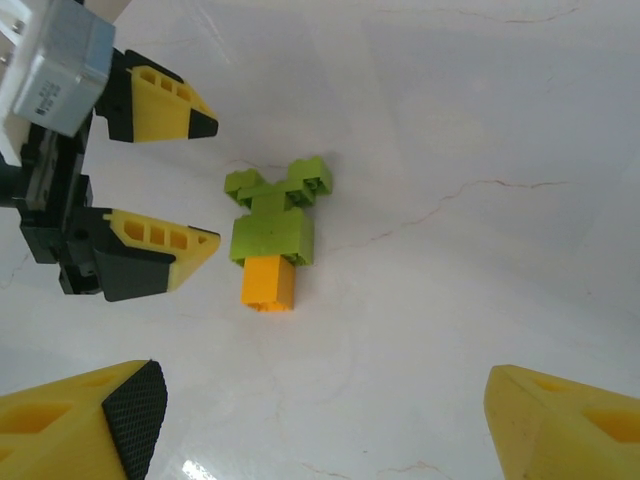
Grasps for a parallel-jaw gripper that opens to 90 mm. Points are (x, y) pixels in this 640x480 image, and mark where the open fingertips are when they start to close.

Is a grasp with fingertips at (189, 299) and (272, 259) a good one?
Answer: No

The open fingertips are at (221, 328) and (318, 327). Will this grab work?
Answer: No

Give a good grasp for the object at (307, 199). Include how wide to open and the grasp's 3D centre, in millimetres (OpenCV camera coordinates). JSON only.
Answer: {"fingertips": [[235, 279], [325, 242]], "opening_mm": 87, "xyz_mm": [-33, 18, 338]}

